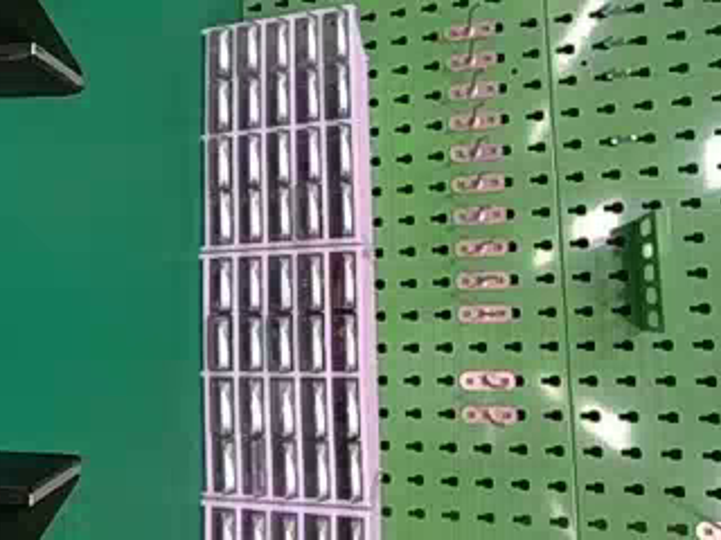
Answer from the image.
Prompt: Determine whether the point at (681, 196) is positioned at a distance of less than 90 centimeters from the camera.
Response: Yes.

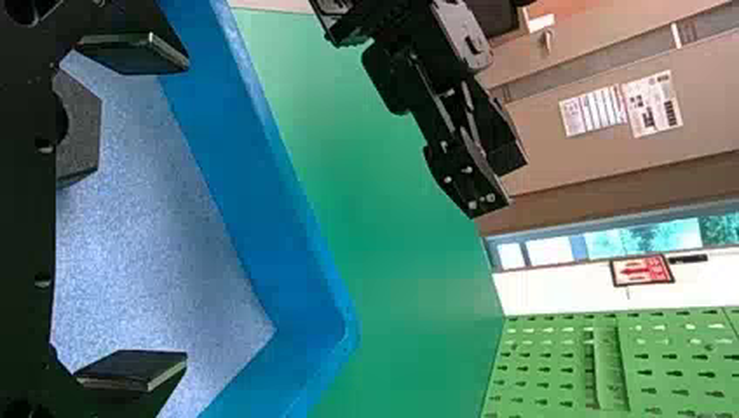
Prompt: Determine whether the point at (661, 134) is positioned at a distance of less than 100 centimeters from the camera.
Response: No.

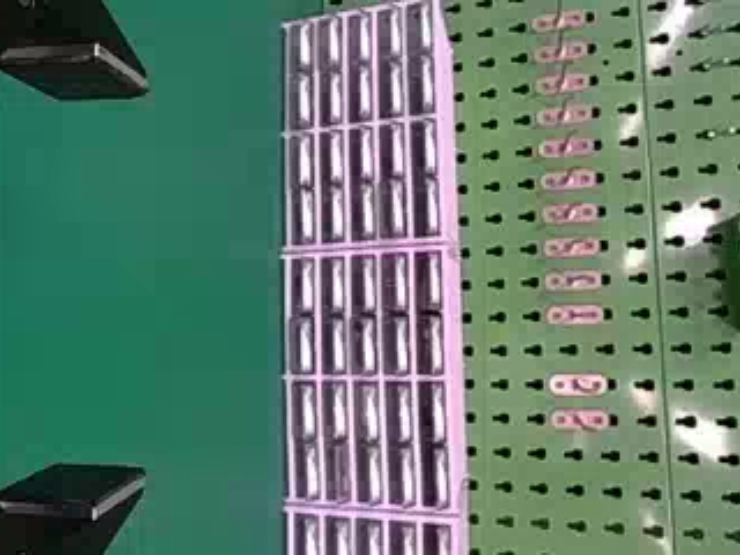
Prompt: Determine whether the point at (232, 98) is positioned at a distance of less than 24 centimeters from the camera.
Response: No.

